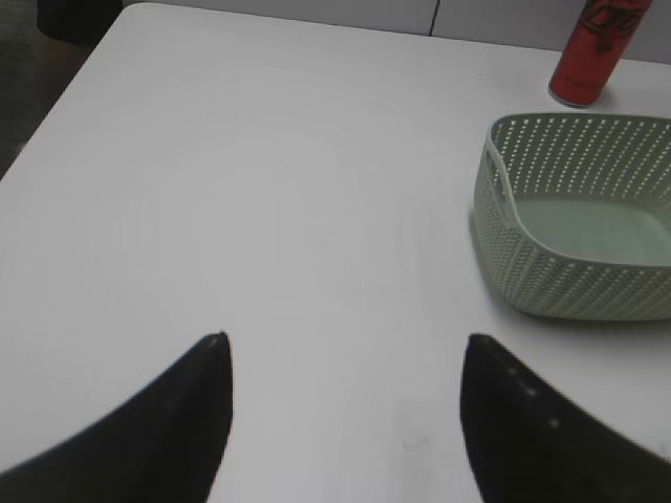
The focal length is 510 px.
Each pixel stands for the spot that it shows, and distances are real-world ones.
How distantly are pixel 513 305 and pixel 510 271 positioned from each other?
1.27 inches

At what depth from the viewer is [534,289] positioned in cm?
35.7

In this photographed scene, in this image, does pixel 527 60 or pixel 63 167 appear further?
pixel 527 60

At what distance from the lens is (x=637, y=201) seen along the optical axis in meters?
0.485

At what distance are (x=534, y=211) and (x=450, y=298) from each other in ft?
0.479

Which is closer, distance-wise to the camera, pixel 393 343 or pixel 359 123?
pixel 393 343

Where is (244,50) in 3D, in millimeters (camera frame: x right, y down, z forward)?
(-109, -221, 624)

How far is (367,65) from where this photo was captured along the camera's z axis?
616mm

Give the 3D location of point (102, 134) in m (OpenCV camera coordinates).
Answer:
(-0.224, -0.096, 0.498)

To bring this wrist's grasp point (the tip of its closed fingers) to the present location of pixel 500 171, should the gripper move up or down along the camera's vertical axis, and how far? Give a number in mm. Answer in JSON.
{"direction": "up", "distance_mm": 77}

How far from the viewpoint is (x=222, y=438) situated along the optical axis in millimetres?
111

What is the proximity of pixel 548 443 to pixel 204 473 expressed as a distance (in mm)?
63

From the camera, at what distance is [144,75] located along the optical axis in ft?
1.880

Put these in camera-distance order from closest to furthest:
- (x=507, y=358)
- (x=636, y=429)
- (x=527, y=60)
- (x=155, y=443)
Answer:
1. (x=155, y=443)
2. (x=507, y=358)
3. (x=636, y=429)
4. (x=527, y=60)

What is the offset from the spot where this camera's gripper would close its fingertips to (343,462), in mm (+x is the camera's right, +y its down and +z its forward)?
(2, 103, 186)

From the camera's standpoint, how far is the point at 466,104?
1.876 ft

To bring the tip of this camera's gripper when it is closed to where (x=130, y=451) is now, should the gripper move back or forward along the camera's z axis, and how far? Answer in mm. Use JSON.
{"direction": "back", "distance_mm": 48}

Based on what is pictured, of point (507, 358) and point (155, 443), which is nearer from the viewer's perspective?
point (155, 443)

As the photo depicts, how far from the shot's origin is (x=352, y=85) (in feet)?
1.919

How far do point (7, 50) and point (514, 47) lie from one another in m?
1.892

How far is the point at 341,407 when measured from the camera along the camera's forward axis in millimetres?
328

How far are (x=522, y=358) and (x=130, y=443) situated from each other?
330 mm

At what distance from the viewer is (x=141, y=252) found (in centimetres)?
40.2

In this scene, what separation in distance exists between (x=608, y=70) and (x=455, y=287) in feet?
1.176

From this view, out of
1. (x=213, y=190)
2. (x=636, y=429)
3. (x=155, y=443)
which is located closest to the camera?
(x=155, y=443)

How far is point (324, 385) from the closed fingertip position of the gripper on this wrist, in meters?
0.226

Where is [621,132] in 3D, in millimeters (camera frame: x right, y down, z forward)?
(249, -89, 454)
